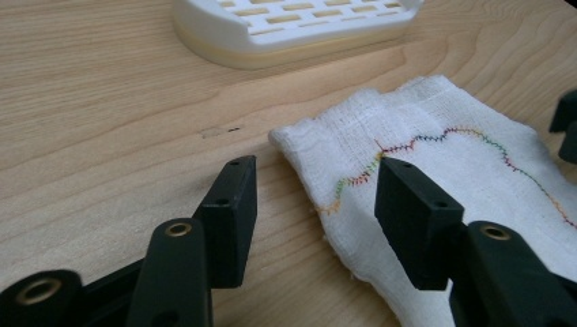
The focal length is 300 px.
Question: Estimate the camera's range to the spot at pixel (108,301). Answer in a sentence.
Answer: From the viewpoint of this photo, the spot at pixel (108,301) is 0.062 m away.

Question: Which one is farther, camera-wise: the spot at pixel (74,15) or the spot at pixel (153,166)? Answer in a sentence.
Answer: Measured from the camera, the farther of the spot at pixel (74,15) and the spot at pixel (153,166) is the spot at pixel (74,15).

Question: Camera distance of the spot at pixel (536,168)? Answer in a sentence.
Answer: The camera sees the spot at pixel (536,168) at a depth of 0.152 m.

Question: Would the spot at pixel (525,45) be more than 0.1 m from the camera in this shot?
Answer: Yes.

